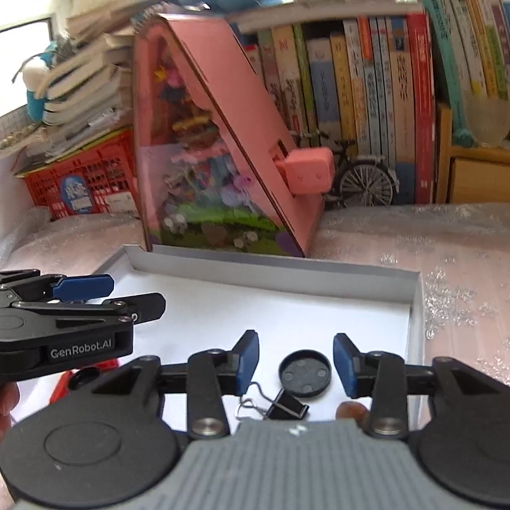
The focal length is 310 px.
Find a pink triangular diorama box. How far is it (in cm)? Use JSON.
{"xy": [220, 166], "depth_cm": 25.9}
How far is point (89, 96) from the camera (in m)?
0.298
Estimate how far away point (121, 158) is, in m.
0.360
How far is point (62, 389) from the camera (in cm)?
17.9
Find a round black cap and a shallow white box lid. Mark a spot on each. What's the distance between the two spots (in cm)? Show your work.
Round black cap: at (305, 373), depth ≈ 18.8 cm
Shallow white box lid: at (262, 271), depth ≈ 25.4 cm
Offset across the image ≈ 7.2 cm
Depth offset = 25.4 − 18.8 = 6.6 cm
Total distance = √(offset across the image² + depth offset²) = √(7.2² + 6.6²) = 9.8 cm
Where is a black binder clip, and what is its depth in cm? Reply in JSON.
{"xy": [282, 408], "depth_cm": 16.1}
